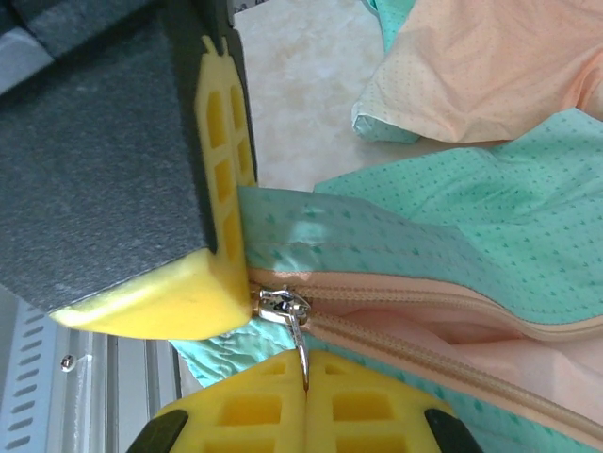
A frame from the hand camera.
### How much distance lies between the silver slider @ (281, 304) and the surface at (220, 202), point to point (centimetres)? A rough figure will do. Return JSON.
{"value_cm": 3}

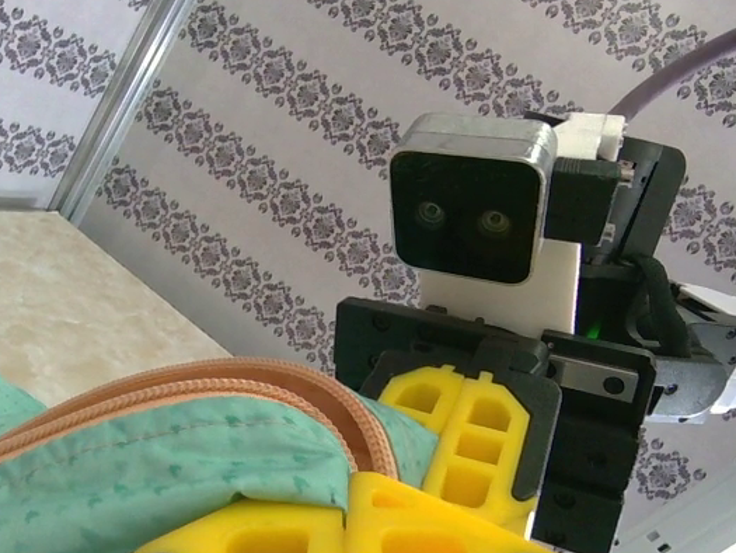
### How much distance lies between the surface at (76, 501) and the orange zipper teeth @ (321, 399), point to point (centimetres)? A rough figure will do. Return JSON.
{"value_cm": 4}

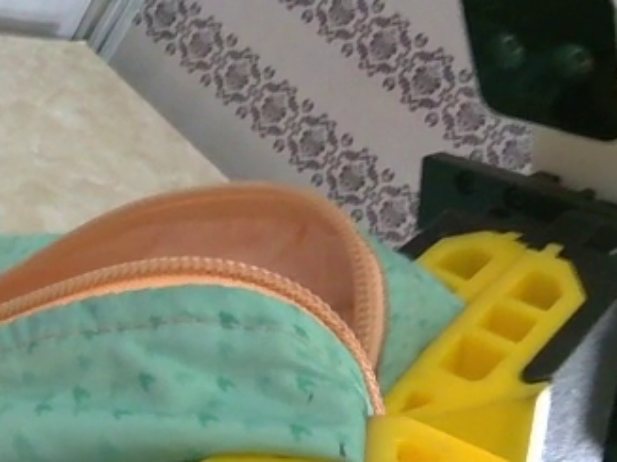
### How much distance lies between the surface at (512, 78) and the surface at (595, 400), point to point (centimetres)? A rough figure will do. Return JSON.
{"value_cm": 8}

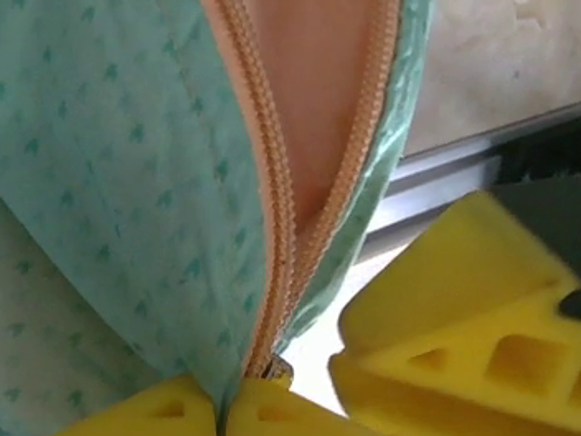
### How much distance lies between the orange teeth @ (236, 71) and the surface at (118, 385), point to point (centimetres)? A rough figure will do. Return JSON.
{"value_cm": 5}

